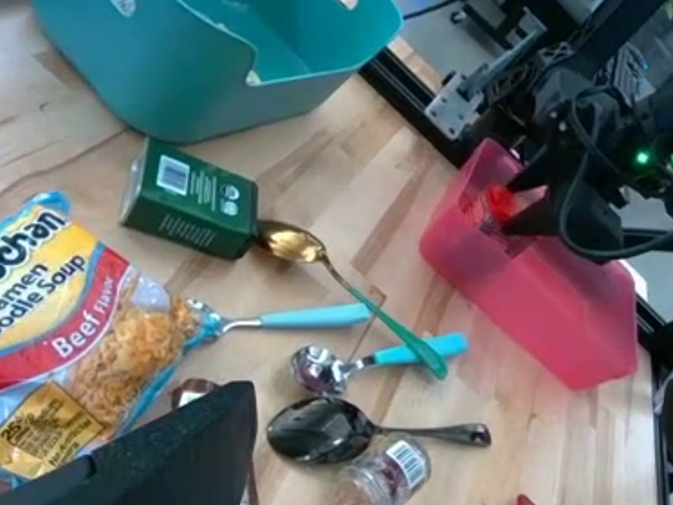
**Question:** Relative to the green box at (x=190, y=202), is the camera's pointing error a rightward one?
**Answer:** yes

**Question:** Raising the minimum range of a depth filter until one of the ramen packet at (x=17, y=352) or the gold spoon at (x=289, y=242) is dropped, which goes first?
**Answer:** the ramen packet

**Question:** Zoomed in at the top of this image and scrolling down, which of the ramen packet at (x=17, y=352) or the gold spoon at (x=289, y=242) comes into view first?
**Answer:** the gold spoon

**Question:** If this photo were rotated a quarter turn clockwise, which part would the green box at (x=190, y=202) end up in, top or bottom?
**Answer:** top

**Question:** Which direction, right or left, is a sideways-moving arm going if it passes over the gold spoon at (x=289, y=242) before the ramen packet at (x=17, y=352)?
**Answer:** left

**Question:** If the image is cropped to the columns between its left edge and the gold spoon at (x=289, y=242)'s center, is the ramen packet at (x=17, y=352)'s center inside the crop?
**Answer:** yes

